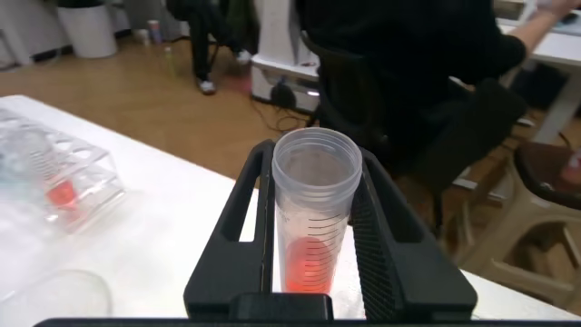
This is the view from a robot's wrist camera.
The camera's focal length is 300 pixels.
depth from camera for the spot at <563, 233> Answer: Approximately 111.2 centimetres.
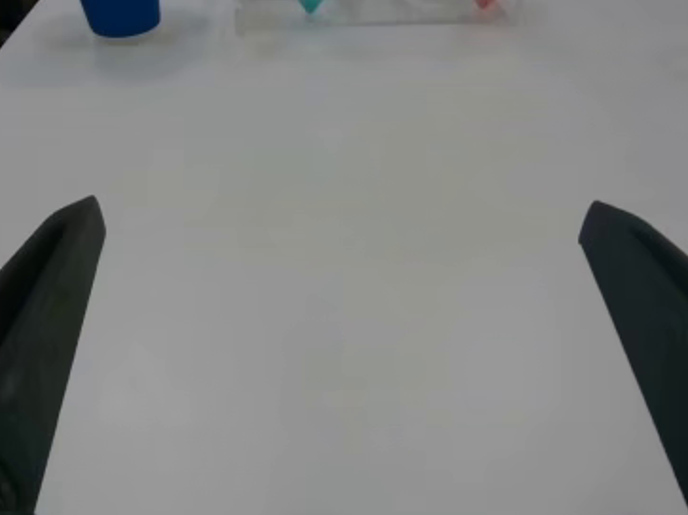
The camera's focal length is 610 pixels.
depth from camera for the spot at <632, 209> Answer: Approximately 35.1 centimetres.
